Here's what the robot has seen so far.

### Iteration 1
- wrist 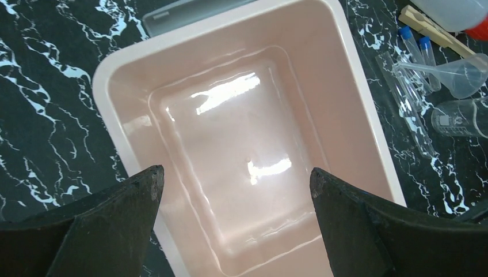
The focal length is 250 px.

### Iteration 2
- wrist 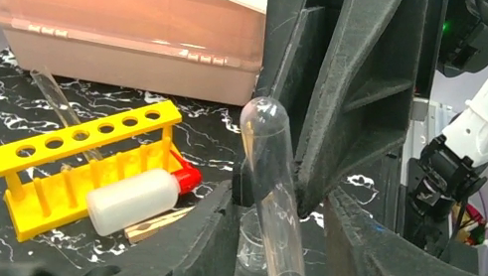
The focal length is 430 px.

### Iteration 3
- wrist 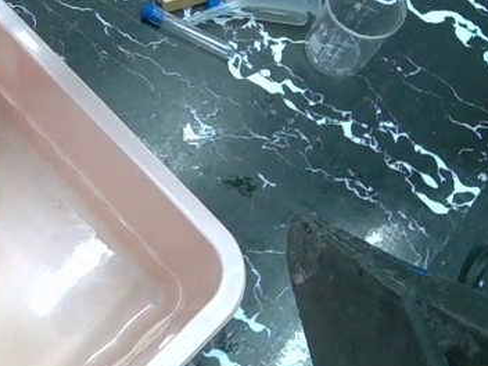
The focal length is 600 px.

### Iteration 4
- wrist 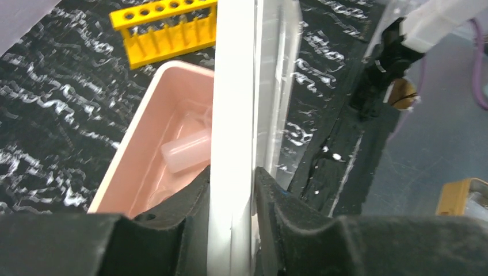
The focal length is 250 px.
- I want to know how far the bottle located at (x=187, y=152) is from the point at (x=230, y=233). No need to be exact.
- 14 inches
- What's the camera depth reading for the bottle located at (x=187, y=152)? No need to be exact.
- 18 inches
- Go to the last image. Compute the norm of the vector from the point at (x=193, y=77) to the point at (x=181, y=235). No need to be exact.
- 15 inches
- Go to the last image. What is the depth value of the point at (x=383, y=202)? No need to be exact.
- 20 inches
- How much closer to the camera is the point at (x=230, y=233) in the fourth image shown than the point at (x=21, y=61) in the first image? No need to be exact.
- 8 inches
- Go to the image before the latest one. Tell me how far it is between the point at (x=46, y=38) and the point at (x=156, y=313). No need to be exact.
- 9 inches
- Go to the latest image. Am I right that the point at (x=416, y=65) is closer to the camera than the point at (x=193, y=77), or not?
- nope
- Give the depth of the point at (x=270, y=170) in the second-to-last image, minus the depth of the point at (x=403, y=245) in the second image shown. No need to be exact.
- 15 inches
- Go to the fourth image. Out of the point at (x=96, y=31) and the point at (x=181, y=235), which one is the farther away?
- the point at (x=96, y=31)
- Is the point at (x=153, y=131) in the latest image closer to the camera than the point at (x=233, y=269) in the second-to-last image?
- nope
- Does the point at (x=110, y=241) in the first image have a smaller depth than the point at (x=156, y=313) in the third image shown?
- yep
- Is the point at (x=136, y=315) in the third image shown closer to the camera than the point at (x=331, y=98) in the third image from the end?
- nope
